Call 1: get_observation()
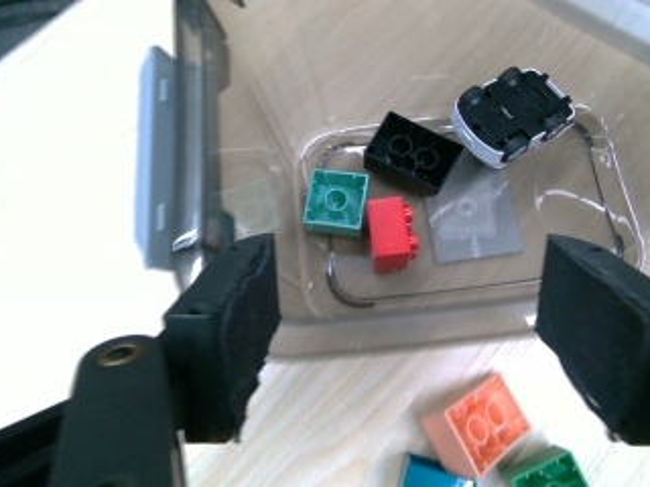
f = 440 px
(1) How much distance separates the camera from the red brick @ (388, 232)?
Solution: 0.226 meters
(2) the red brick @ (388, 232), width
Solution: 0.023 meters
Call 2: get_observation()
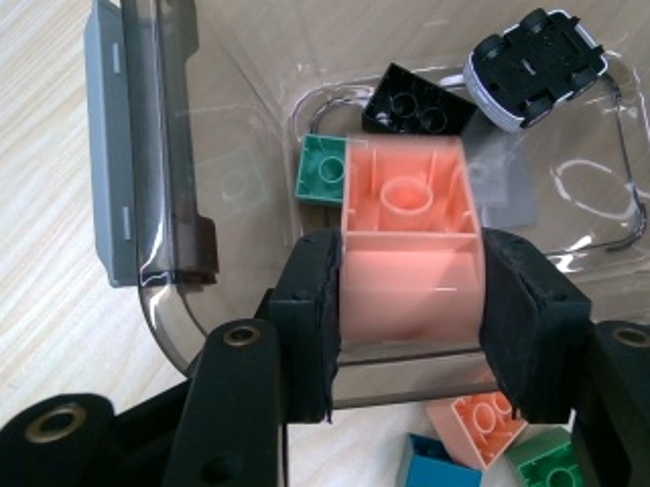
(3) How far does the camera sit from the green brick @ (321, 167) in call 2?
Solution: 0.217 meters
